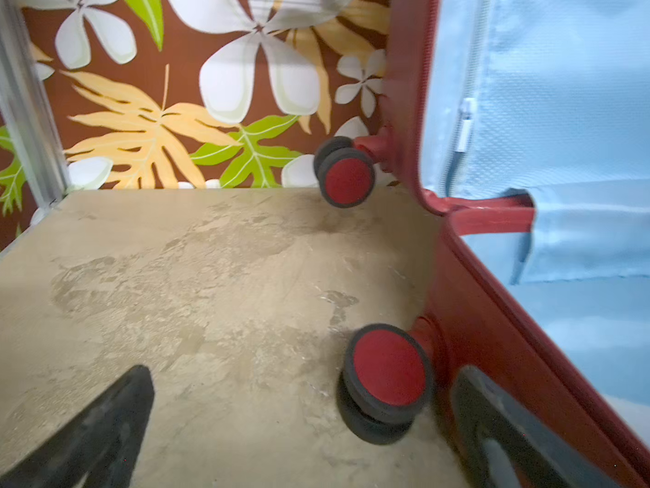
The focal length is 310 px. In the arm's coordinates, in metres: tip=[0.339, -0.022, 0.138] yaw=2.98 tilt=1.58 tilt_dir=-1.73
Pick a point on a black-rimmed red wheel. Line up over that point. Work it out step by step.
Black-rimmed red wheel: at (387, 370)
Going straight down, the gripper lands: below the image
Error right in the image ≈ 0.058 m
Error up in the image ≈ 0.070 m
Image right, in the arm's axes = (cos(yaw), sin(yaw)) = (cos(2.98), sin(2.98)) = (-0.987, 0.161)
Image up, in the arm's axes = (-sin(yaw), cos(yaw)) = (-0.161, -0.987)
Move = error right · image right + error up · image up = 0.058 · (-0.987, 0.161) + 0.070 · (-0.161, -0.987) = (-0.069, -0.060) m
New position = tip + move = (0.339, -0.022) + (-0.069, -0.060) = (0.270, -0.082) m
Length of the move = √((-0.069)² + (-0.060)²) = 0.091 m
Lined up already (within 0.02 m)? 0.091 ≥ 0.02, so no
